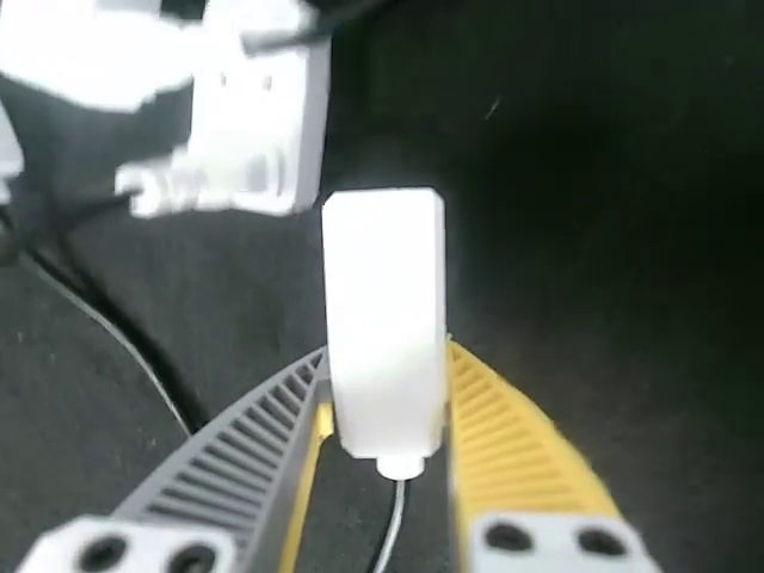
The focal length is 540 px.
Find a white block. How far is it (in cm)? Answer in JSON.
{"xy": [383, 235], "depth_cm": 10.4}
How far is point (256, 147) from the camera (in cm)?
13.1
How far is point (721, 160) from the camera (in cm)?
13.1
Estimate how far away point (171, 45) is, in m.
0.128
